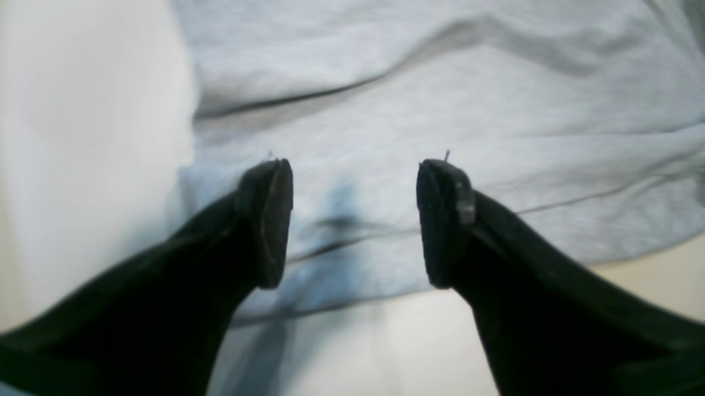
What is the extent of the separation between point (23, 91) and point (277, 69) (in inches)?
6.00

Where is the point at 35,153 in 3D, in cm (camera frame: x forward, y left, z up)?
(17.5, 19.3, 2.8)

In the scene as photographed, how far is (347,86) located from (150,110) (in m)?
0.131

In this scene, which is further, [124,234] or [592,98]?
[592,98]

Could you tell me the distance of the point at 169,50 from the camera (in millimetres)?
199

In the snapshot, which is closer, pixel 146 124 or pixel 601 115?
pixel 146 124

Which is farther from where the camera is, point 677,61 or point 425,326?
point 677,61

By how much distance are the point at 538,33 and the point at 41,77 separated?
14.47 inches

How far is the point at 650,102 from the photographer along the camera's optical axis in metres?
0.276

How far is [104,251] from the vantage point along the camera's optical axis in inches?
6.94

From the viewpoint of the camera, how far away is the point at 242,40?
0.688ft

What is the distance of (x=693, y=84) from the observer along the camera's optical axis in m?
0.289

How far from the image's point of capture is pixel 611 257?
0.249 metres

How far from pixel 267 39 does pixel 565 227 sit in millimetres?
273

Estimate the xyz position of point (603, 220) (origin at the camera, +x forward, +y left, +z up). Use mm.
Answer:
(251, -208, -16)

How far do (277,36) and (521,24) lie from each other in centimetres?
20.3

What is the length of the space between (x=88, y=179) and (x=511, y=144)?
0.293 m

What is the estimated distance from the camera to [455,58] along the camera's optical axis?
0.792ft

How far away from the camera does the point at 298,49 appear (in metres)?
0.214

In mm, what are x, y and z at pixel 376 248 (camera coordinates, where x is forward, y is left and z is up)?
(210, -13, -33)

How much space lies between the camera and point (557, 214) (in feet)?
0.797
